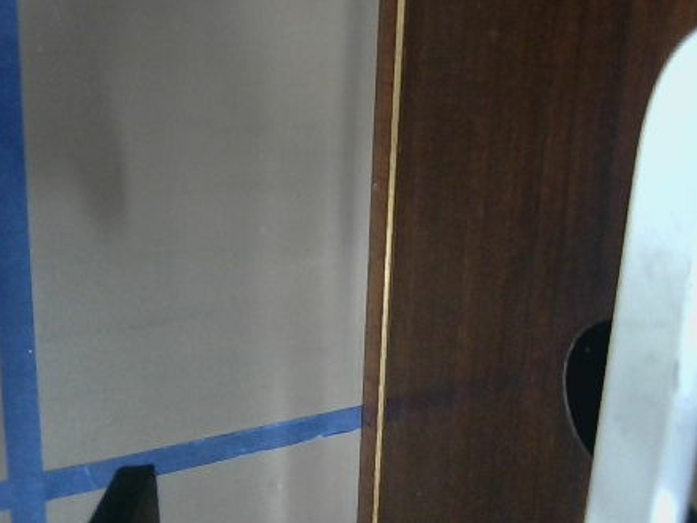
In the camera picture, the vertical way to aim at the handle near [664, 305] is up.
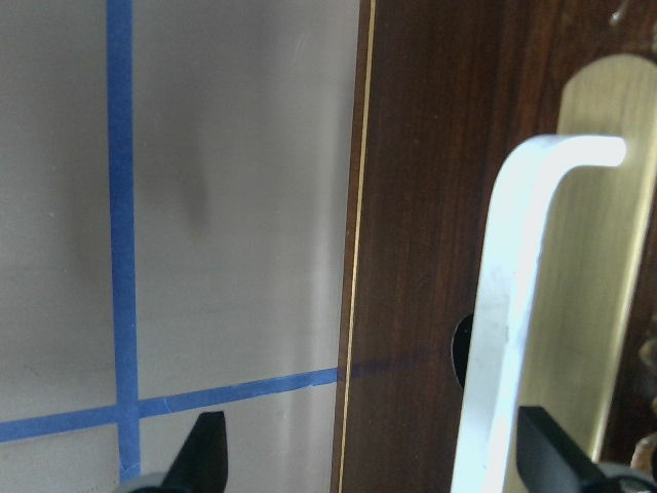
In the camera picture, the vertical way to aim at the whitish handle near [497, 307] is up.
